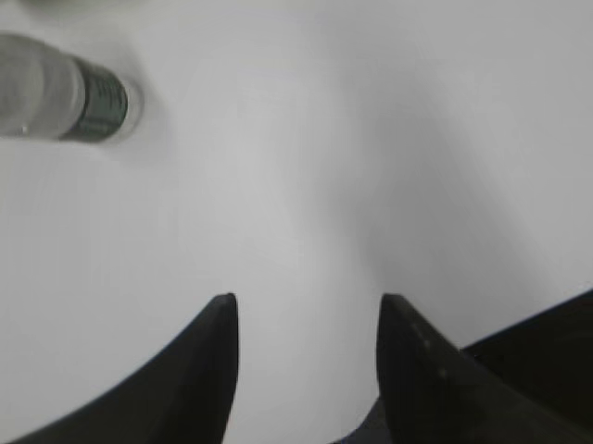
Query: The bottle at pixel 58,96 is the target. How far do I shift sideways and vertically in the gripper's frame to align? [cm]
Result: left by 13.1 cm, then up by 4.2 cm
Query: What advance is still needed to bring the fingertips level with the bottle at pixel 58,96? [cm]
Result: 15.1 cm
